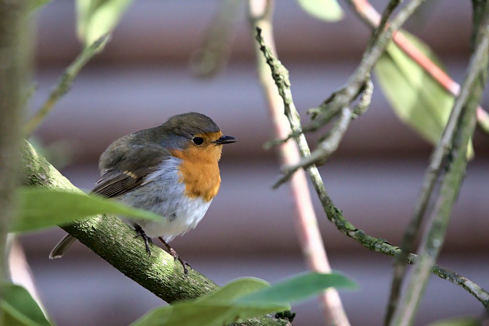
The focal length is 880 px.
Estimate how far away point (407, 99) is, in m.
0.582
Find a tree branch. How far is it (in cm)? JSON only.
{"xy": [64, 84], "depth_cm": 51.0}
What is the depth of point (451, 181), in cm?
34.6
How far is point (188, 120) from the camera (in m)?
0.700
